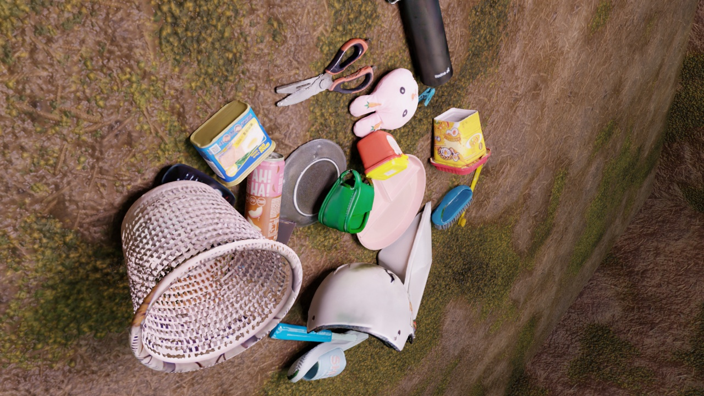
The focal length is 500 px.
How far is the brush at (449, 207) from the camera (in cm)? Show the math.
Opposite edges: (469, 186), (435, 227)
Real span across the view: about 13.8 cm
Span in the image = sqrt((469 - 435)^2 + (227 - 186)^2) = 53 px
Distance from the camera = focal length * real span / span in the image = 500 * 13.8 / 53 = 130.2 cm
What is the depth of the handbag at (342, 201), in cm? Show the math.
Opposite edges: (356, 170), (330, 227)
Real span across the view: about 12.0 cm
Span in the image = sqrt((356 - 330)^2 + (227 - 170)^2) = 63 px
Distance from the camera = focal length * real span / span in the image = 500 * 12.0 / 63 = 95.2 cm
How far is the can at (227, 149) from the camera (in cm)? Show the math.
Opposite edges: (213, 115), (253, 169)
Real span across the view: about 10.1 cm
Span in the image = sqrt((253 - 213)^2 + (169 - 115)^2) = 67 px
Distance from the camera = focal length * real span / span in the image = 500 * 10.1 / 67 = 75.4 cm
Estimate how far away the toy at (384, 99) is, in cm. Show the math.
Opposite edges: (354, 133), (417, 83)
Real span across the view: about 15.5 cm
Span in the image = sqrt((417 - 354)^2 + (133 - 83)^2) = 80 px
Distance from the camera = focal length * real span / span in the image = 500 * 15.5 / 80 = 96.9 cm
